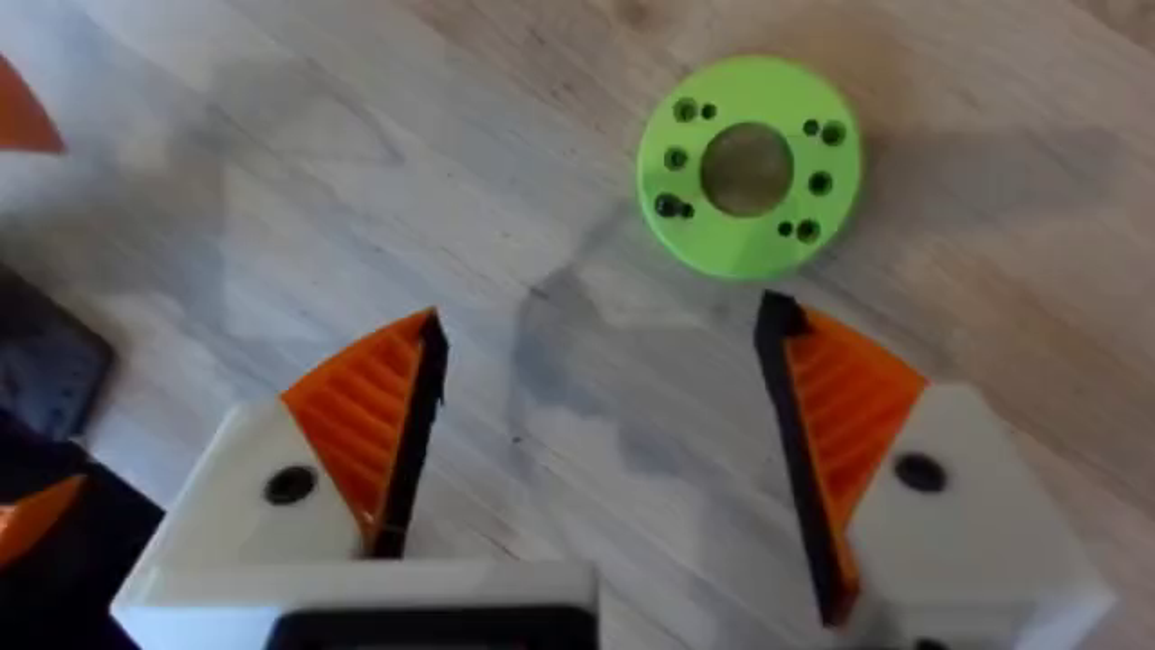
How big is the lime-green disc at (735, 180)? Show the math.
Physical size ≈ 9.2 cm
Edges: (669, 248), (829, 87)
Size in the image = √((829 − 669)² + (248 − 87)²) = 227 px
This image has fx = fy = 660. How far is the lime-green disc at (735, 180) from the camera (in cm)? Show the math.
Distance = focal length × physical size ÷ size in the image = 660 × 9.2 ÷ 227 = 26.7 cm
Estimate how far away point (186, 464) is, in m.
0.364
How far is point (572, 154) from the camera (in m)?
0.308
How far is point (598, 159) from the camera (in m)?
0.306
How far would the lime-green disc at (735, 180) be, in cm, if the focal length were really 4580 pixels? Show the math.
Distance = focal length × physical size ÷ size in the image = 4580 × 9.2 ÷ 227 = 185.6 cm
